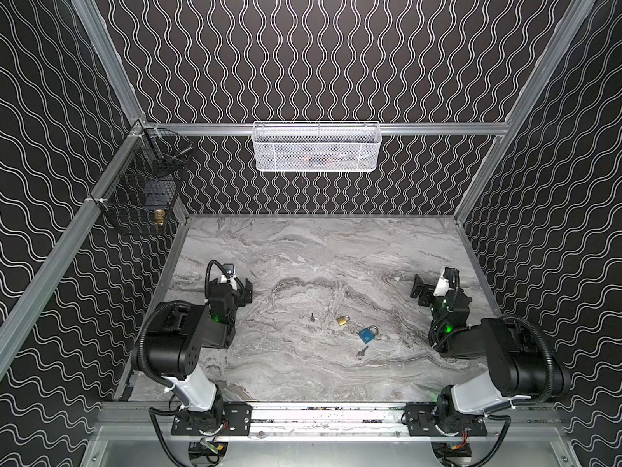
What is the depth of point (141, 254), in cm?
96.5
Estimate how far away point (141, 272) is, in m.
0.966
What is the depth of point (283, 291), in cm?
100.3
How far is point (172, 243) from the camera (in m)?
1.194
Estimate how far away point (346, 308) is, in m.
0.964
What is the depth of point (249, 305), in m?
0.969
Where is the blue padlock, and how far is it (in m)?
(368, 334), 0.899 m
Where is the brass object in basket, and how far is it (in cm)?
(159, 213), 82.6 cm
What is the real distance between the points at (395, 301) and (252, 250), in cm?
54.7
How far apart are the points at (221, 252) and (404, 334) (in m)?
0.709
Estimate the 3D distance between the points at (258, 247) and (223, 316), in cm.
41.3
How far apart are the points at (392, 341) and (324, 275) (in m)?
0.310
